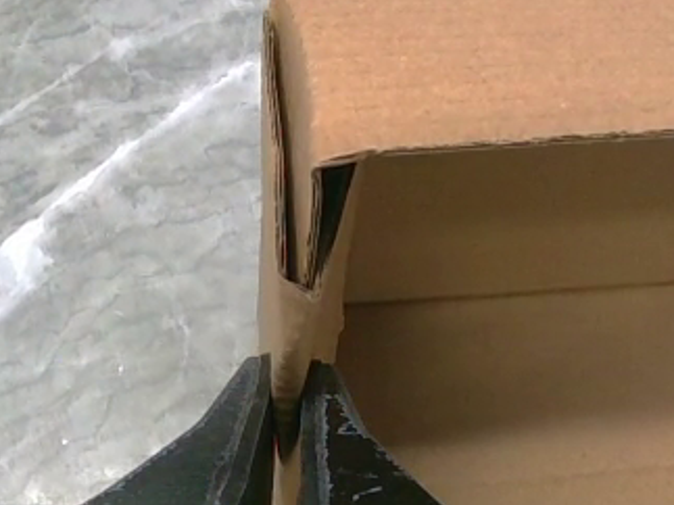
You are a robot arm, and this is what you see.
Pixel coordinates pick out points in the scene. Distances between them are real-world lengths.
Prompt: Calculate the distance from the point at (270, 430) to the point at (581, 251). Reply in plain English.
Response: The distance from the point at (270, 430) to the point at (581, 251) is 113 millimetres.

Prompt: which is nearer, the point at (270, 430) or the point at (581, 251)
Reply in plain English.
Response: Of the point at (270, 430) and the point at (581, 251), the one in front from the camera's view is the point at (270, 430).

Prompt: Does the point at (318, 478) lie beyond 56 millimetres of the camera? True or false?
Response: true

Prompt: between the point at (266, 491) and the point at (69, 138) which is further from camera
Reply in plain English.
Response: Comparing the point at (69, 138) and the point at (266, 491), the more distant object is the point at (69, 138).

